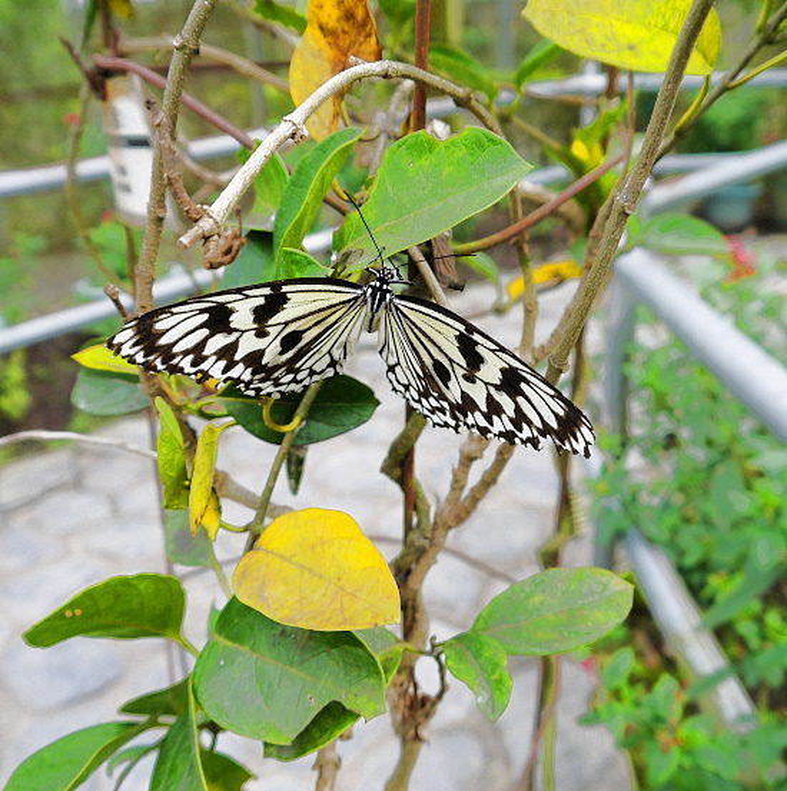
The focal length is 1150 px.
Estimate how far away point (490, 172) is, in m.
0.258
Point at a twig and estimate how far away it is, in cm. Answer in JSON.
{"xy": [298, 126], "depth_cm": 24.2}
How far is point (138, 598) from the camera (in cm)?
30.3
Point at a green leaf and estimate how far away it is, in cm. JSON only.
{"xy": [429, 190], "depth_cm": 26.7}
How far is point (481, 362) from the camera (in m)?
0.286
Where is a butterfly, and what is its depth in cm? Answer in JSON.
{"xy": [331, 332], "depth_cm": 28.9}
